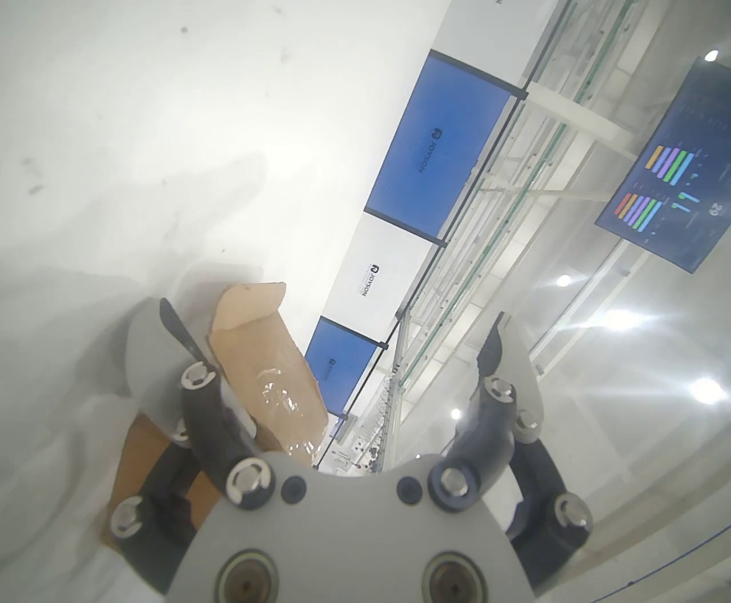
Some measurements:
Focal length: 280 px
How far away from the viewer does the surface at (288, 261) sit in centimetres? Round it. approximately 23cm
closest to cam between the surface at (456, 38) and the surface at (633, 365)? the surface at (456, 38)
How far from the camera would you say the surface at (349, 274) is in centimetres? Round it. approximately 323cm
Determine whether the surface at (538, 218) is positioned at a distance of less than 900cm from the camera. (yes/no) yes
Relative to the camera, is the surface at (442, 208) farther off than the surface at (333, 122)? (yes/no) yes
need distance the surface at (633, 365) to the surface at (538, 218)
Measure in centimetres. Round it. approximately 265cm
